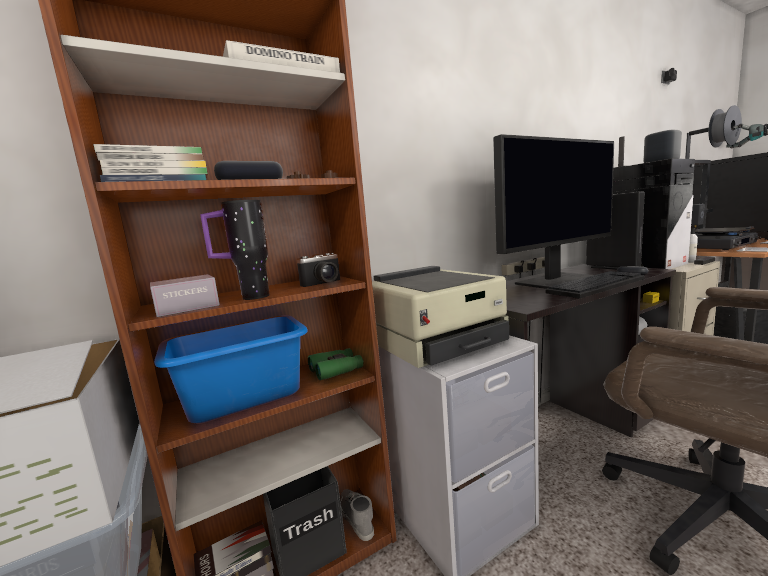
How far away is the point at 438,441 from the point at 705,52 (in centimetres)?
321.0

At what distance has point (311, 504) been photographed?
39.67 inches

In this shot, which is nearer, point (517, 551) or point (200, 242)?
point (200, 242)

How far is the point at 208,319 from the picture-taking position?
3.339 ft

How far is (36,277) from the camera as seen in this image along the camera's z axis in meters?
0.844

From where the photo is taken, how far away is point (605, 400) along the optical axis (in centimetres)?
163.7

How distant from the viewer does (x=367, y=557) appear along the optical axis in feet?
3.649

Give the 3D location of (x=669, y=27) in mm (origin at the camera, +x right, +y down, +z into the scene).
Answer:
(1736, -1584, 2098)

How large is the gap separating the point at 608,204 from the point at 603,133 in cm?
57.5

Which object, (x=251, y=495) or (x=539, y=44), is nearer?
(x=251, y=495)

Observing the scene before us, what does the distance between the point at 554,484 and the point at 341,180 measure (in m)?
1.370

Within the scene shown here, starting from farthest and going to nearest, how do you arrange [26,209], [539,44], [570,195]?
[539,44] > [570,195] > [26,209]

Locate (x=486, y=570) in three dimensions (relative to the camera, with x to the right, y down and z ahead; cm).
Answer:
(30.9, 85.0, 103.9)

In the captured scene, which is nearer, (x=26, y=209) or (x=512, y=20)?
(x=26, y=209)

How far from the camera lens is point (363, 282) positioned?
99.2 centimetres

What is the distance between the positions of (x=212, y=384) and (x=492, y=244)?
125.9cm

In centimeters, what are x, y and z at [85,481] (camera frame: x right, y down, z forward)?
(-50.5, 32.7, 58.4)

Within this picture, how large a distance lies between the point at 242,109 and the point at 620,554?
5.717 ft

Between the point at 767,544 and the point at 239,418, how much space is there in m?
1.595

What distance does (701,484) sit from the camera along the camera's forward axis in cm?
112.5

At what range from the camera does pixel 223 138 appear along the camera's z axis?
981 millimetres

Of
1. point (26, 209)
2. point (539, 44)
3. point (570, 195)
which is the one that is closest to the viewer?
point (26, 209)

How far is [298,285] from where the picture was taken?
1038 mm
